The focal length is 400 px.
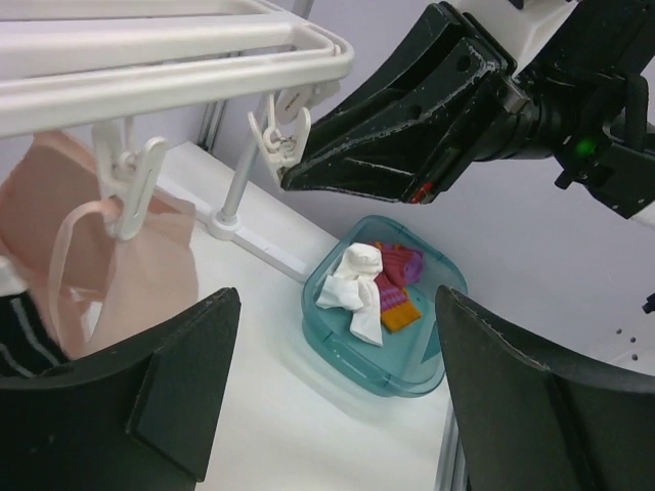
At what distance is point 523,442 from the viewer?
76 millimetres

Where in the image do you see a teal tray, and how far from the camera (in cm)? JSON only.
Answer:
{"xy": [409, 362], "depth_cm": 68.7}

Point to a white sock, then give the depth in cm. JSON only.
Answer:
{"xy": [353, 286], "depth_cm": 70.6}

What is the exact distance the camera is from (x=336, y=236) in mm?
894

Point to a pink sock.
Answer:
[133,266]

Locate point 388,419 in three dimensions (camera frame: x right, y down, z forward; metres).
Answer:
(0.083, 0.261, 0.597)

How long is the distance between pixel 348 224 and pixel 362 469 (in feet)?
1.60

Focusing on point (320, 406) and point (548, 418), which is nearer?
point (548, 418)

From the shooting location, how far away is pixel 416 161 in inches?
9.51

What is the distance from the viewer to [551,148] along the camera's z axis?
11.12 inches

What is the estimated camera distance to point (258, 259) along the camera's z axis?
70.7cm

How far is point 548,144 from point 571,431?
0.863 ft

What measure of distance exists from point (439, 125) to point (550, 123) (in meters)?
0.10

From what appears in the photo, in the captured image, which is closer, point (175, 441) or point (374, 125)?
point (175, 441)

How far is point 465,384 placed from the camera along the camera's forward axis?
113mm

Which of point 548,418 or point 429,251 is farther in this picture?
point 429,251

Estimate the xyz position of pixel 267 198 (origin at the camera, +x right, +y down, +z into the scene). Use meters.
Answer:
(-0.136, -0.099, 0.836)

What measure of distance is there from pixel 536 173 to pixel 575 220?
0.377 feet

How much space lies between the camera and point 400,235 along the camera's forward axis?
83.2cm

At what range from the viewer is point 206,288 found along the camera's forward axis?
613 mm
